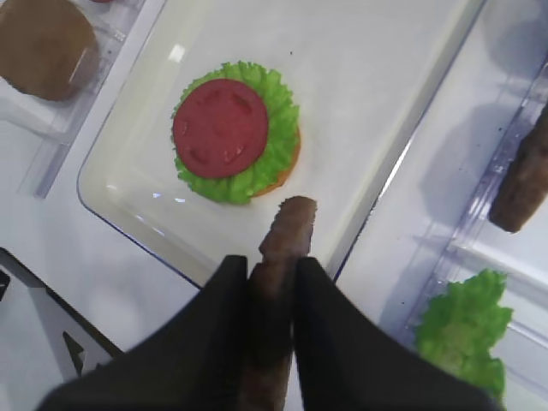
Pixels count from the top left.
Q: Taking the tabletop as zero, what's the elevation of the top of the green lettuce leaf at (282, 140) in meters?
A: approx. 0.029 meters
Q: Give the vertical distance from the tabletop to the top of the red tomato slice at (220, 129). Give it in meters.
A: approx. 0.034 meters
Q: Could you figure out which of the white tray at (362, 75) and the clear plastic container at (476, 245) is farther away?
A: the white tray
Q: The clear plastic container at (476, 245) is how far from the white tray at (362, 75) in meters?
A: approx. 0.150 meters
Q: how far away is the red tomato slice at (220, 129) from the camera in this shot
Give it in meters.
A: approx. 0.333 meters
